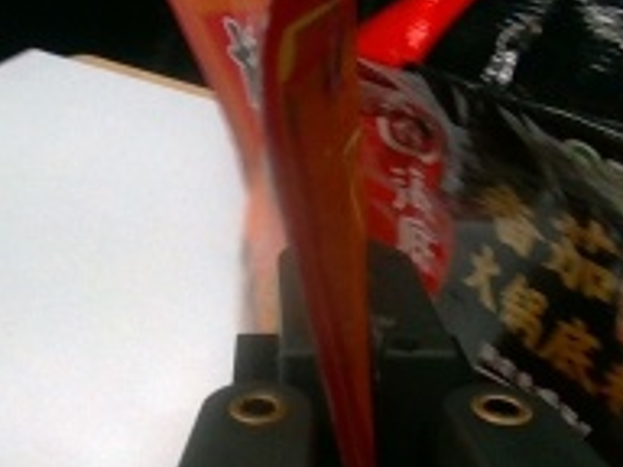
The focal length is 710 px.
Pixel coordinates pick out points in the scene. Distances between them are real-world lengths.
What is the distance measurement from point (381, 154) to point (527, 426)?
0.596 feet

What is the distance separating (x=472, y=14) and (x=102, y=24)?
61.74 inches

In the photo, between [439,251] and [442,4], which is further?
[439,251]

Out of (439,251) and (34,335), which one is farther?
(34,335)

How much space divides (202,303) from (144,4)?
1.418 m

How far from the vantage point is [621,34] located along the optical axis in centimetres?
18.6

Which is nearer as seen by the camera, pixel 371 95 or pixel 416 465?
pixel 416 465

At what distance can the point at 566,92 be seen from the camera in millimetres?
181

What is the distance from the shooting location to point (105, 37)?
64.55 inches

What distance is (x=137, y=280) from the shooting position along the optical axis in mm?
435

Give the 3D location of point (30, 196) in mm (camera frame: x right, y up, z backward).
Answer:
(-213, 28, -523)

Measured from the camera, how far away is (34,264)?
45.7 cm

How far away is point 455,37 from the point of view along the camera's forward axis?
20.0 centimetres

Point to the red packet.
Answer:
(309, 137)

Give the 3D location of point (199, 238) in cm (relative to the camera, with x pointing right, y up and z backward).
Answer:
(-7.5, -0.4, -46.6)

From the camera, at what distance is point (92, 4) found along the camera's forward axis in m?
1.576

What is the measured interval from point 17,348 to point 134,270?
8.6 cm

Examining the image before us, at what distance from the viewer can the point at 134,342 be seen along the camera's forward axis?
0.392m
